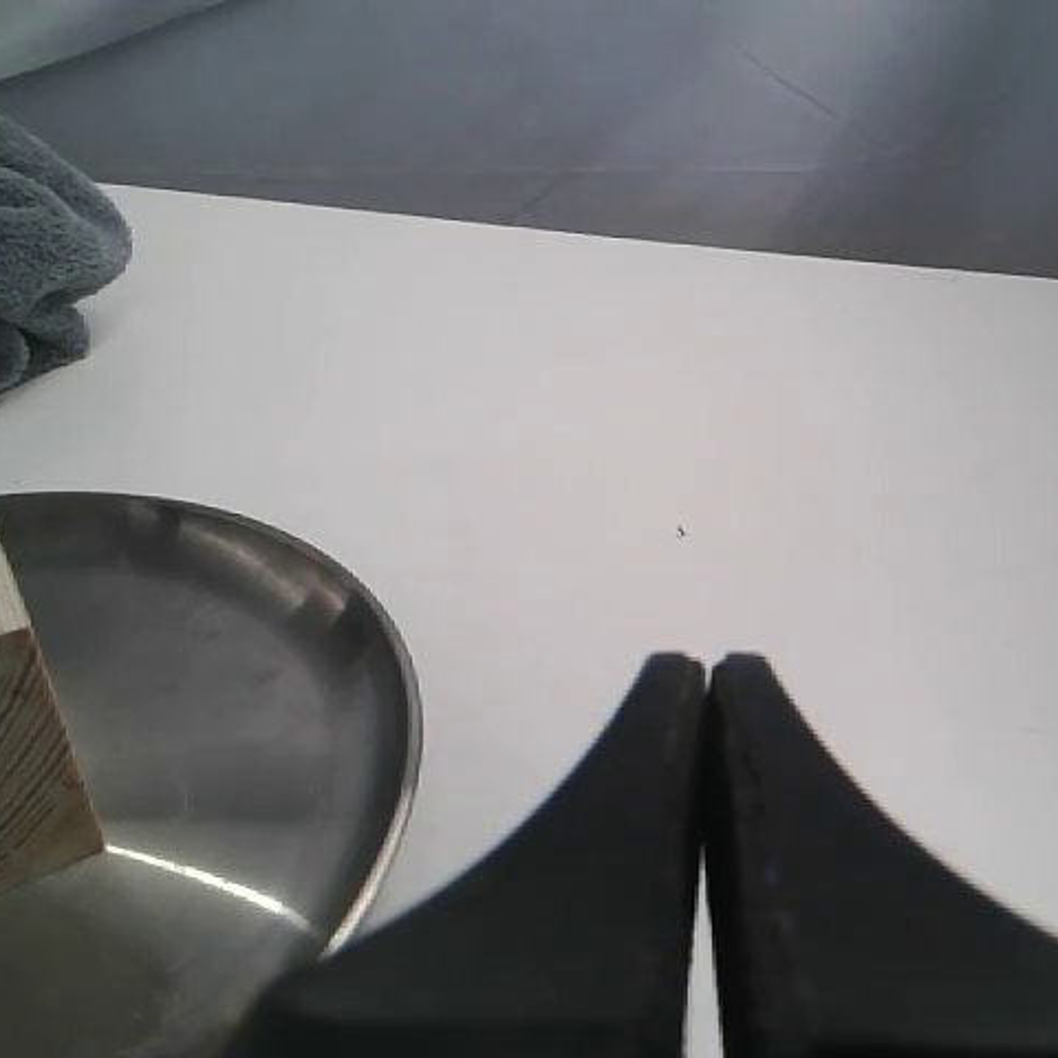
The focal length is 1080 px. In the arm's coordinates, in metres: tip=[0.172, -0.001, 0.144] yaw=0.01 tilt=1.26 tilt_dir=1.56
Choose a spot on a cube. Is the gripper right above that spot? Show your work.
Cube: pixel (36, 750)
Going straight down, the gripper lands: below the picture
Offset right in the picture ≈ -0.148 m
Offset up in the picture ≈ 0.094 m
Picture right, in the arm's axes = (cos(yaw), sin(yaw)) = (cos(0.01), sin(0.01)) = (1.000, 0.010)
Picture up, in the arm's axes = (-sin(yaw), cos(yaw)) = (-0.010, 1.000)
Move = offset right * picture right + offset up * picture up = -0.148 * (1.000, 0.010) + 0.094 * (-0.010, 1.000) = (-0.149, 0.093) m
Target = tip + move = (0.172, -0.001) + (-0.149, 0.093) = (0.023, 0.092) m
Distance to move = sqrt((-0.149)^2 + 0.093^2) = 0.176 m
Lined up (within 0.02 m)? 0.176 >= 0.02, so no
